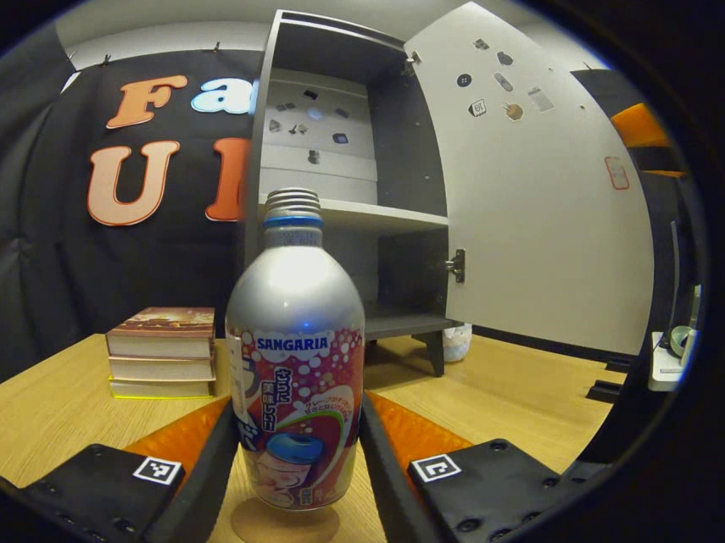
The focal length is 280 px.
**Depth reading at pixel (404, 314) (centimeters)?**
51.8 cm

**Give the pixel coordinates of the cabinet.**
(340, 178)

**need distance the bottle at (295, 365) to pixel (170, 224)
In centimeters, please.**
74.4 cm

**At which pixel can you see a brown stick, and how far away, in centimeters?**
I can't tell, because I don't see any brown stick.

